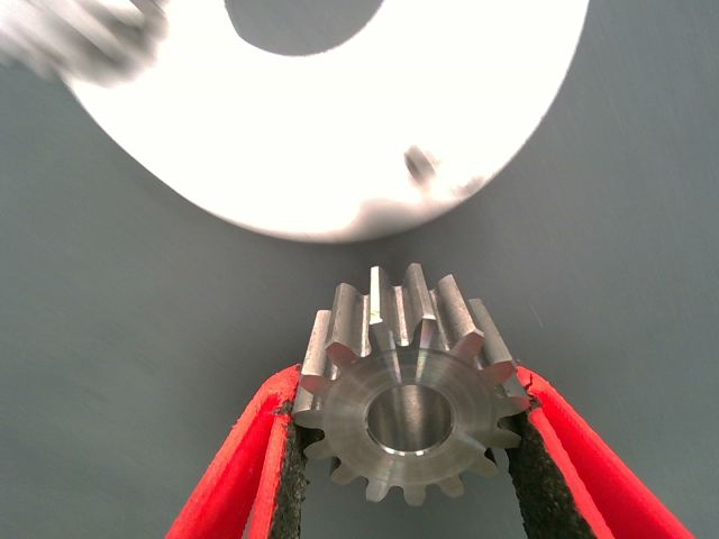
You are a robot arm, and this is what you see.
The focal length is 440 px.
(1) From where this photo was taken, how far away is the bare pin at <417, 164>? Roughly is fine. Tell me briefly.
Solution: Looks like 12 cm.
(2) Depth estimate for point <96, 426>, please. Roughly is fine. Tell me briefly.
Solution: Somewhere near 15 cm.
(3) camera to point <325, 349> distance pls
Roughly is fine. Tell me briefly.
Solution: 7 cm or so.
(4) Is it the case that point <525, 371> lies farther from the camera than point <642, 76>?
Solution: Nope.
